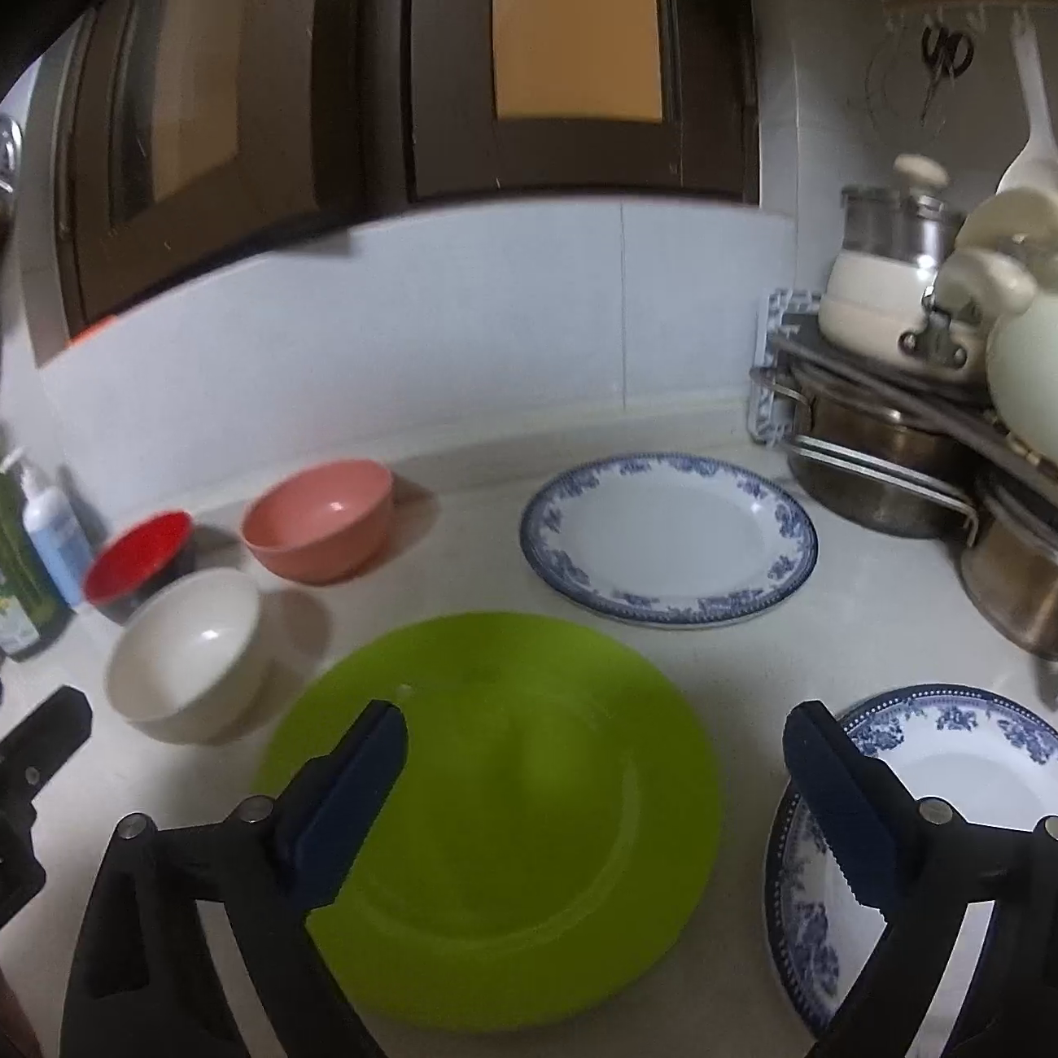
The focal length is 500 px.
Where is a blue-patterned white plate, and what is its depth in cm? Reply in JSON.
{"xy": [657, 538], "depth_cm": 37.1}
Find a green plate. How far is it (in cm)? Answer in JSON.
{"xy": [535, 857], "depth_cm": 18.2}
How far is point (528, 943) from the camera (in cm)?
14.8
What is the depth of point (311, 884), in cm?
6.0
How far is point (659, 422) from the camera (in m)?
0.462
